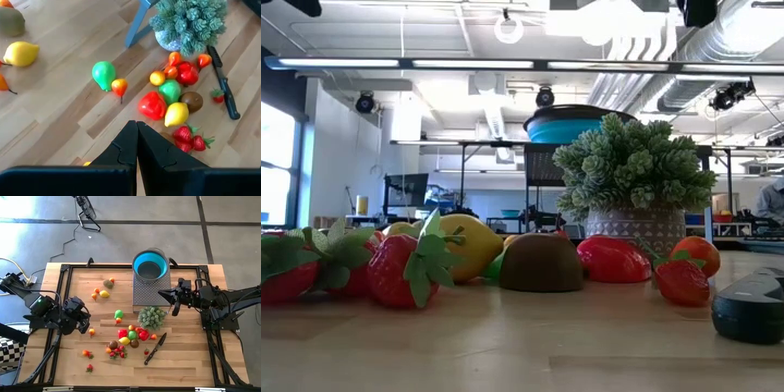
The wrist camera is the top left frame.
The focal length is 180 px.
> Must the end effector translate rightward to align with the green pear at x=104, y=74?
no
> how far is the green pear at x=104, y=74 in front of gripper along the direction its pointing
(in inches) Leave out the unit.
9.8
